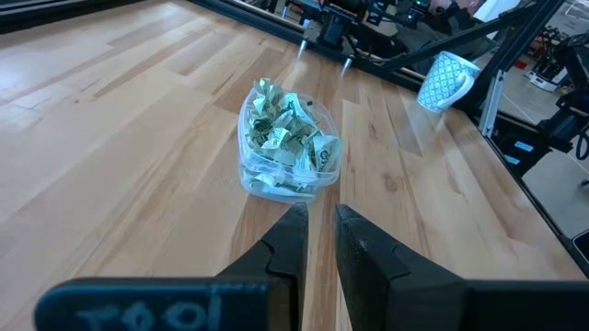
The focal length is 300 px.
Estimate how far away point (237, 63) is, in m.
0.481
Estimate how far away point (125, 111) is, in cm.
30.0
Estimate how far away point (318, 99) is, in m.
0.479
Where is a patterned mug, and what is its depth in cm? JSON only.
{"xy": [448, 83], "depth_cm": 58.6}
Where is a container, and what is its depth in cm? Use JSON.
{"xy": [256, 165], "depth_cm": 24.8}
